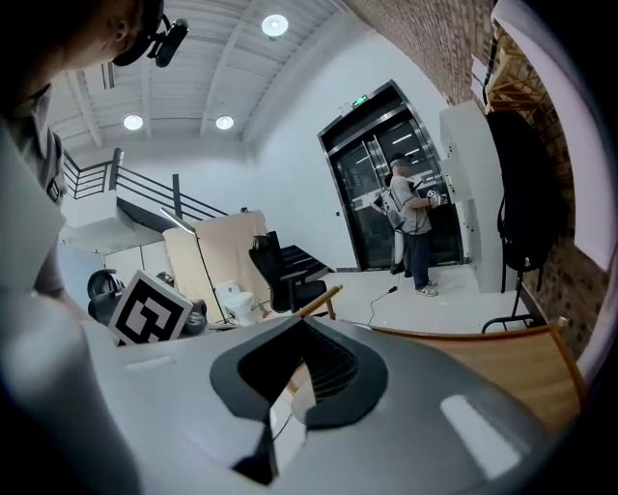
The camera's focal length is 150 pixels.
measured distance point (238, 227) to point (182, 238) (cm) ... 103
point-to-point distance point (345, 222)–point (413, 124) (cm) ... 224
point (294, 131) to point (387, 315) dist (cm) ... 426
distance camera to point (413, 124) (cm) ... 168
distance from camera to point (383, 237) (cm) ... 264
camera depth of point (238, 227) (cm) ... 258
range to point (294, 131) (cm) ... 318
